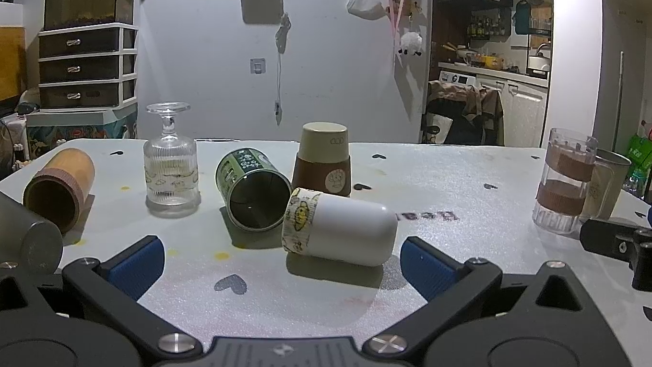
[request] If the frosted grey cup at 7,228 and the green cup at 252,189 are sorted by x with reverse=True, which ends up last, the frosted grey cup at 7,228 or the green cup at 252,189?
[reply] the frosted grey cup
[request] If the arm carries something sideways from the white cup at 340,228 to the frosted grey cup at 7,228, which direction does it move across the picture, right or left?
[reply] left
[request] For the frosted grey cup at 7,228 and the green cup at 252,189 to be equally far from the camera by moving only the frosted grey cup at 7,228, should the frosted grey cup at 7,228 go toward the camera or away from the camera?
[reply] away from the camera
